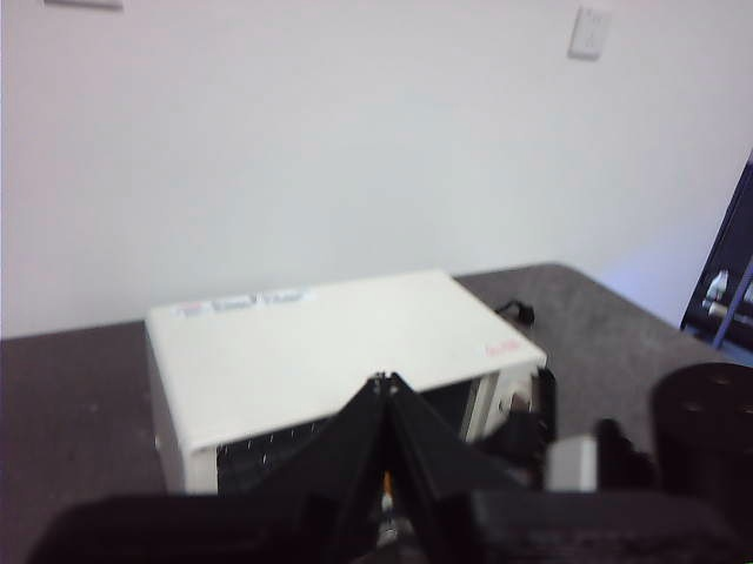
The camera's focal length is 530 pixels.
What left-right shift would put the TCP in line with the oven at (341, 348) in centimetres? Count right as positive.
-4.4
Approach-axis distance from fingertips to the oven at (341, 348), please. Answer in centimetres.
36.0
